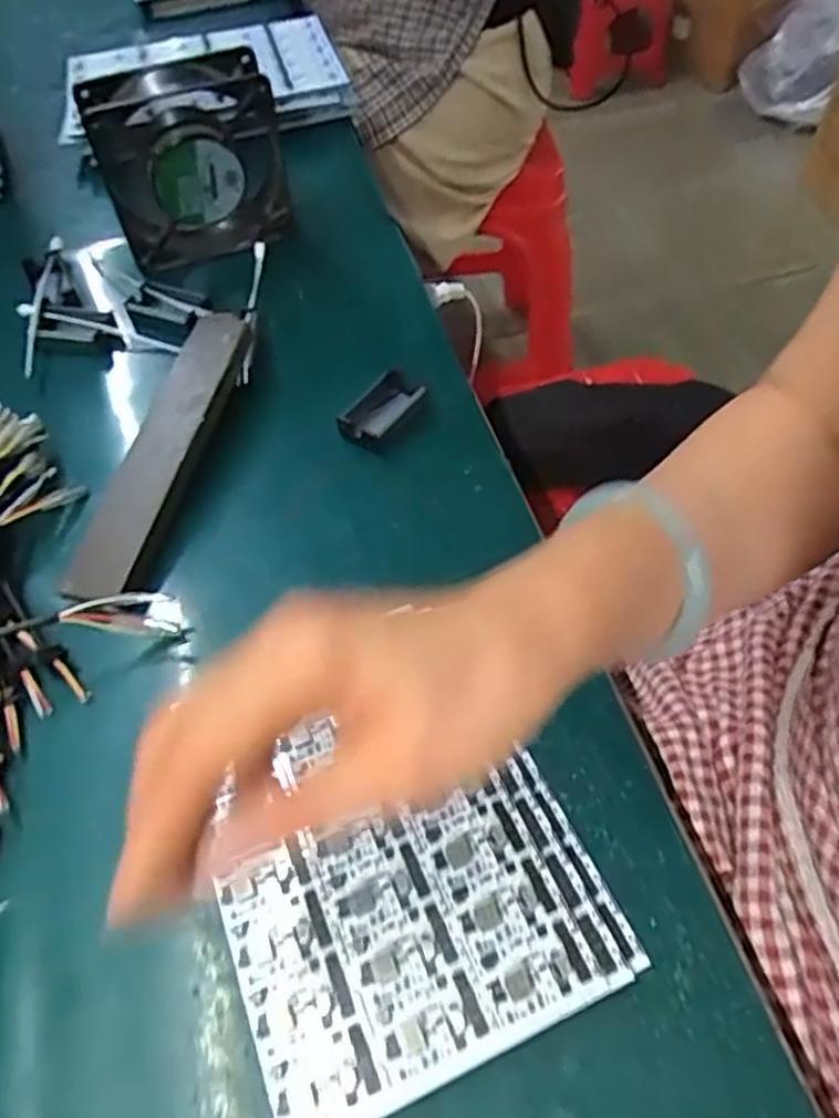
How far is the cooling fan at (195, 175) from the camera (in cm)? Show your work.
Opposite edges: (157, 64), (206, 262)
True size ~ 13.8 cm
Size in the image = sqrt((206 - 157)**2 + (262 - 64)**2) = 204 px
Focal length ~ 780 px
Distance = focal length * true size / size in the image = 780 * 13.8 / 204 = 52.8 cm
